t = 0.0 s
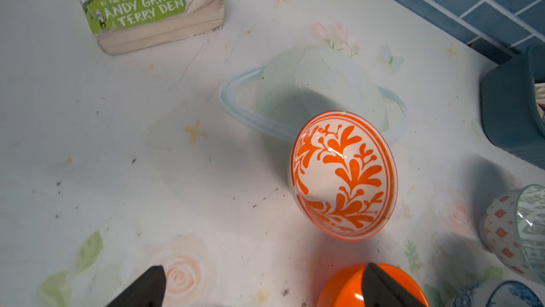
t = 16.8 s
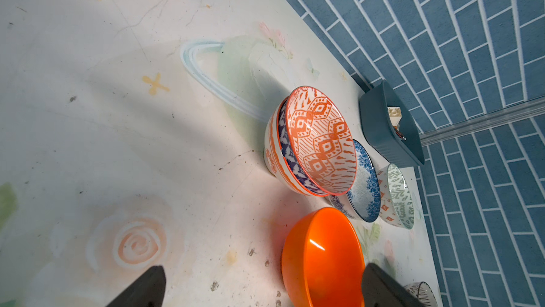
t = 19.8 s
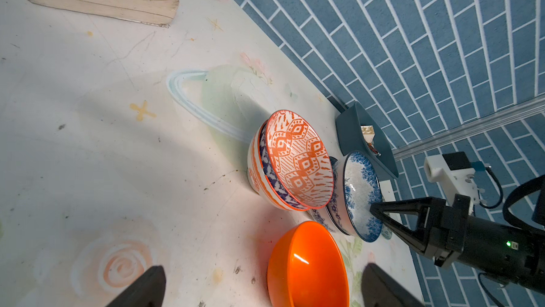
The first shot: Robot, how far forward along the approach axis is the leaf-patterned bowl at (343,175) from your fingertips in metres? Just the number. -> 0.138
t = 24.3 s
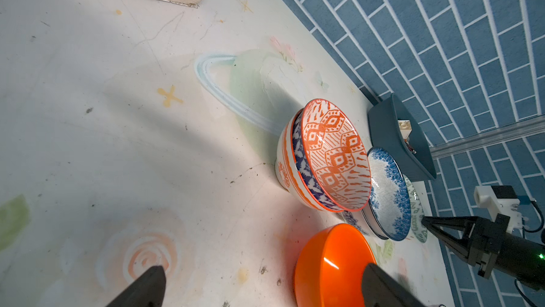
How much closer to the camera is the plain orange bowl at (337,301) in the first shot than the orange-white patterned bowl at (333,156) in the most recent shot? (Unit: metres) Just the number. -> 0.100
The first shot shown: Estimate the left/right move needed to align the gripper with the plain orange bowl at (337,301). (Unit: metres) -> right by 0.063
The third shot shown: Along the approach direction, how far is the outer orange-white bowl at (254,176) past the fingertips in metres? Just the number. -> 0.129
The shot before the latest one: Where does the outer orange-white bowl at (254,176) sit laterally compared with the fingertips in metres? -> left by 0.009
